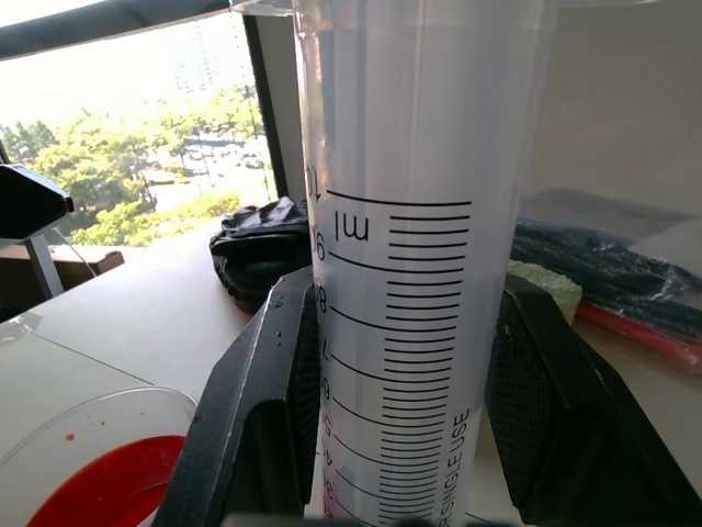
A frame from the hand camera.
Camera distance of pixel <455, 166>? Use a full sentence. Answer: Measured from the camera, pixel <455, 166> is 2.3 inches away.
Give the depth of pixel <656, 437> relative to the camera. Use a full sentence. Answer: The depth of pixel <656, 437> is 2.2 inches.
Say the depth of pixel <558, 456>. Use a full sentence. Answer: The depth of pixel <558, 456> is 2.4 inches.
Between pixel <412, 213> and pixel <392, 469>, how much farther out is the latter? Use a full sentence. Answer: The front-to-back separation from pixel <412, 213> back to pixel <392, 469> is 0.8 inches.
Distance from pixel <656, 437> to pixel <455, 166>? Tell me briefly. Answer: Straight-line distance, pixel <455, 166> to pixel <656, 437>: 1.7 inches.
